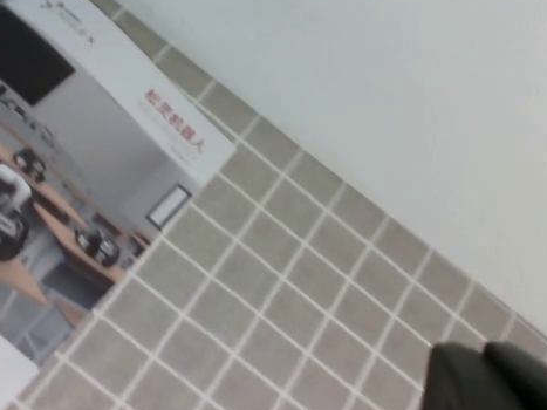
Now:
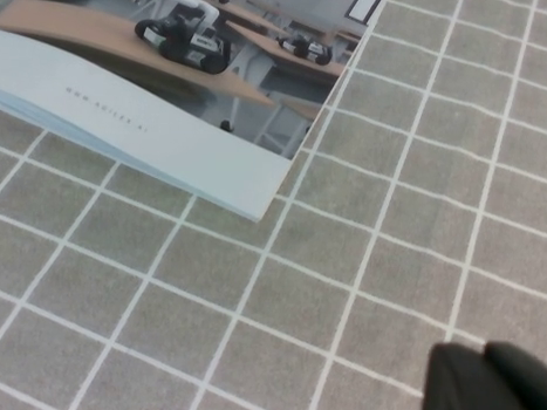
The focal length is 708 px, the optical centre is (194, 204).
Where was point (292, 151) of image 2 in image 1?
[44, 357]
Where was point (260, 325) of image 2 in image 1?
out of view
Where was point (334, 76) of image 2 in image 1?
[111, 282]
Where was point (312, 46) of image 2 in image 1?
[104, 244]
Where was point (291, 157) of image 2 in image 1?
[41, 364]
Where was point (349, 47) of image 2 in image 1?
[136, 252]
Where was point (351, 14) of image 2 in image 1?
[152, 216]
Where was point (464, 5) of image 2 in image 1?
[252, 225]
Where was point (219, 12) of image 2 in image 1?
[31, 192]
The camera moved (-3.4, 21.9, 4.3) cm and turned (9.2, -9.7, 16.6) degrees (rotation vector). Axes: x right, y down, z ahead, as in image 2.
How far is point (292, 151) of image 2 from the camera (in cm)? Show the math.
Match in image 1: (44, 357)
Lens distortion: small
With the camera's turn undone = (44, 357) rotated by (-9.2, 9.7, -16.6) degrees = (228, 498)
Disparity in y = 498 − 151 = 347 px
Pixels from centre = 498 − 204 = 294 px
Depth = (focal length × move down − pixels from centre × move ahead) / disparity = (708 × 21.9 − 294 × 4.3) / 347 = (15505.2 − 1264.2) / 347 = 14241 / 347 = 41.0 cm
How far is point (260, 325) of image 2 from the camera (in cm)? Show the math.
Match in image 1: out of view, so can't triangulate
Depth ≈ 34.7 cm
